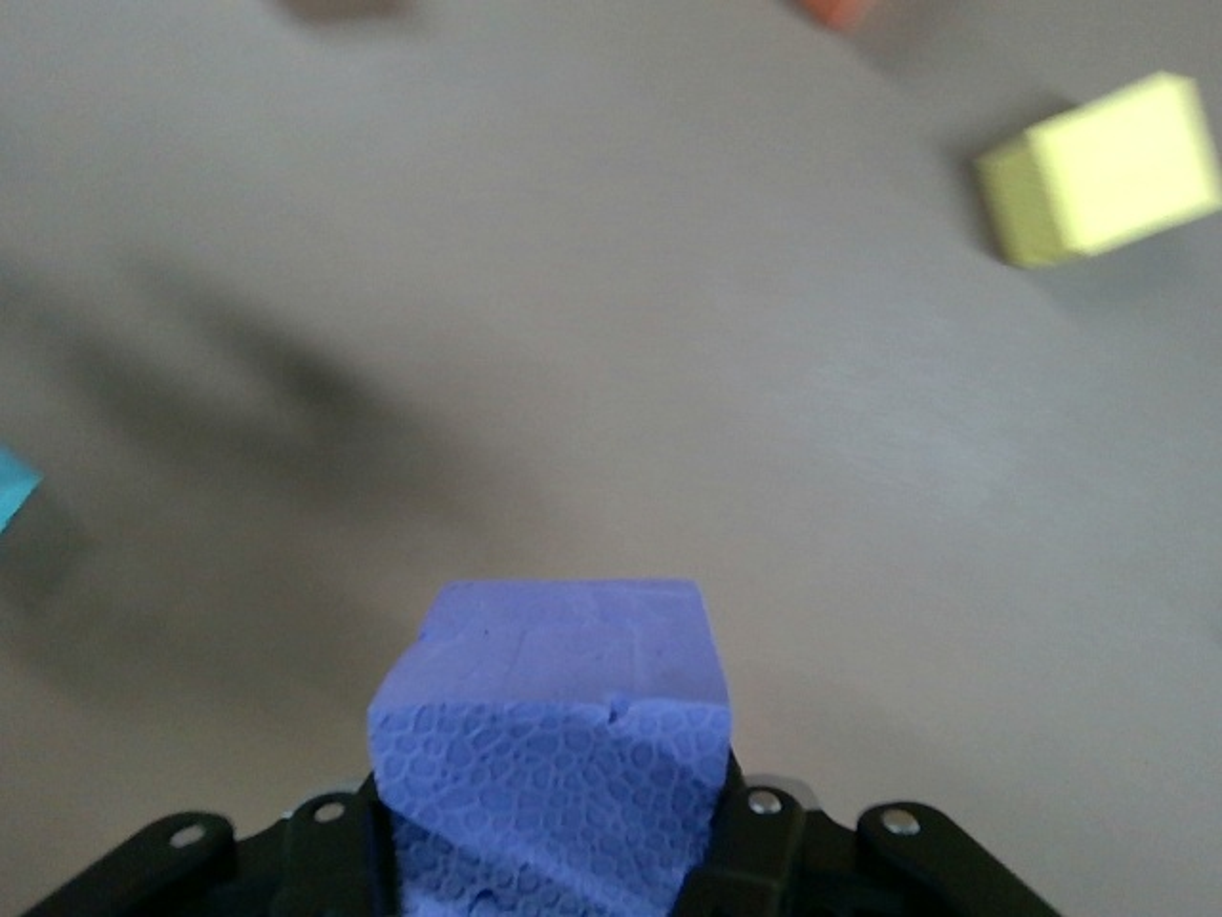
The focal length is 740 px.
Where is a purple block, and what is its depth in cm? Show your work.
Location: (548, 730)
Opposite edges: (371, 748), (728, 748)
Size in pixels = 728 - 371 = 357 px
Physical size ~ 5.6 cm
Depth = focal length * physical size / size in pixels = 740 * 5.6 / 357 = 11.6 cm
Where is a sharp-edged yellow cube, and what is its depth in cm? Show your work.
Location: (1117, 170)
Opposite edges: (1078, 110), (1126, 241)
Size in pixels = sqrt((1126 - 1078)**2 + (241 - 110)**2) = 140 px
Physical size ~ 6.3 cm
Depth = focal length * physical size / size in pixels = 740 * 6.3 / 140 = 33.3 cm
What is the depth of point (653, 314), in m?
0.402
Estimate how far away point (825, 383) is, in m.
0.403
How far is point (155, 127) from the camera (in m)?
0.397
